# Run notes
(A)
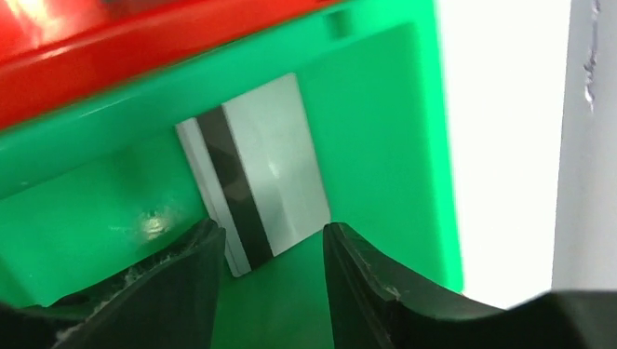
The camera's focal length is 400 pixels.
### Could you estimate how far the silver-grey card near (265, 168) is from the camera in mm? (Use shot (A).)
177

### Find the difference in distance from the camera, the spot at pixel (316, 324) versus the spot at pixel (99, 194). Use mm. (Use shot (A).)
49

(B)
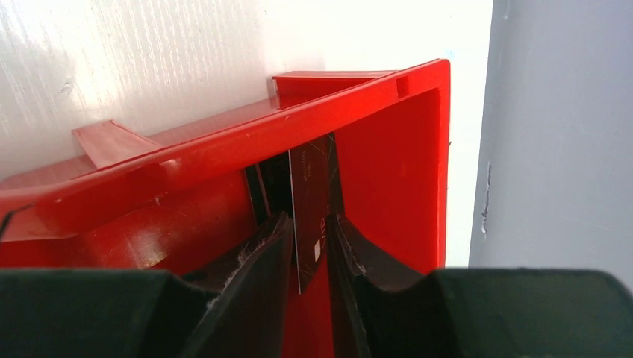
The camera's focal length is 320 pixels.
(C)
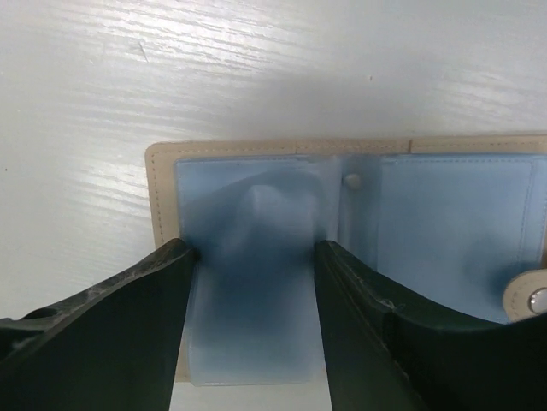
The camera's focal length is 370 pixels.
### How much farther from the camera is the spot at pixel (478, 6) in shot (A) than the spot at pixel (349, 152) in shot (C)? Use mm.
93

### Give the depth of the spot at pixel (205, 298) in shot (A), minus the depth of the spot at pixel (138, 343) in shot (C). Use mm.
30

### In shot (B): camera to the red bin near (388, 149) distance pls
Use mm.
162

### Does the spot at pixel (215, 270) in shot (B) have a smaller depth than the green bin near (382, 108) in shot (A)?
Yes

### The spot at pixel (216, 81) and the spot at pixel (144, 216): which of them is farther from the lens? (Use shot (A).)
spot at pixel (144, 216)

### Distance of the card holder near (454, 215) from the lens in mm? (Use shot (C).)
145

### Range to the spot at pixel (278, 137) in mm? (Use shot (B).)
86

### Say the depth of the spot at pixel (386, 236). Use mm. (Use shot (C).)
148

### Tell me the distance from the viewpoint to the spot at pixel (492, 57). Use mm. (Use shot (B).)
327

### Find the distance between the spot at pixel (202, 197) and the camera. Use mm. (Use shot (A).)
166

